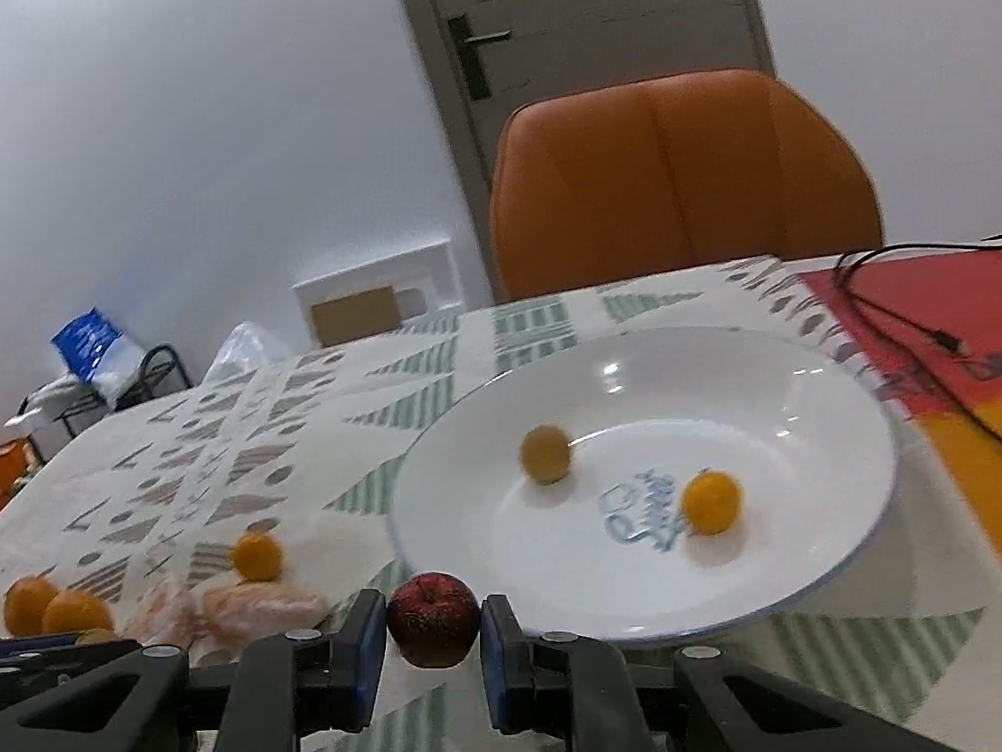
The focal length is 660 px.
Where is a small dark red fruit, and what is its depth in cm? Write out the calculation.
Position in the image: (432, 619)
Edges: (433, 573), (433, 668)
Apparent size = 668 − 573 = 95 px
Physical size ≈ 2.0 cm
Distance = focal length × physical size ÷ apparent size = 660 × 2.0 ÷ 95 = 13.9 cm
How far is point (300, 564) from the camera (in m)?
0.311
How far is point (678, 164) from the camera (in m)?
0.695
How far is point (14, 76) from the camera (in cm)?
148.9
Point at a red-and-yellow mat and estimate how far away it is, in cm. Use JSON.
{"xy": [991, 362], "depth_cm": 27.3}
